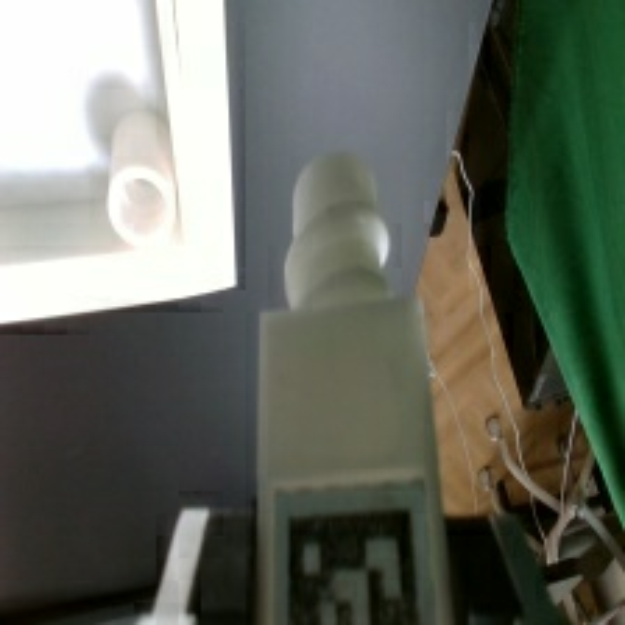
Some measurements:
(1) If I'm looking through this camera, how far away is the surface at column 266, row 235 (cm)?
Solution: 30.1 cm.
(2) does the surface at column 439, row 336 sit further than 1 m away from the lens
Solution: Yes.
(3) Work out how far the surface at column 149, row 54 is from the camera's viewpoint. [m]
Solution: 0.221 m.
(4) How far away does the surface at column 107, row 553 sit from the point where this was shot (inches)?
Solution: 18.8 in.
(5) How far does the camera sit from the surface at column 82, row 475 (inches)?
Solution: 15.6 in.
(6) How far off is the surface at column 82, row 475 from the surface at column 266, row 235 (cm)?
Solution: 22.9 cm.
